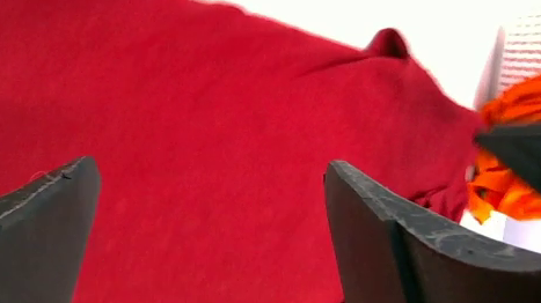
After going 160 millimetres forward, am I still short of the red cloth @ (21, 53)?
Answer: nope
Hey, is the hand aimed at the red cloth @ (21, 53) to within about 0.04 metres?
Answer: nope
